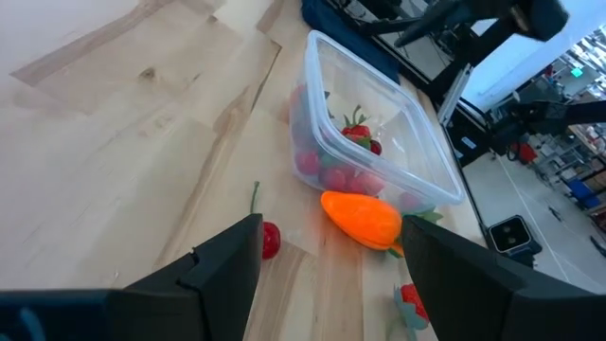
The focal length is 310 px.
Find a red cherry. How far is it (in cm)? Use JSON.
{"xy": [272, 242], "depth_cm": 17.2}
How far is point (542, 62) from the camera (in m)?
1.60
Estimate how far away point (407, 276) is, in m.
0.25
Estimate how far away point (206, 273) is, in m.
0.06
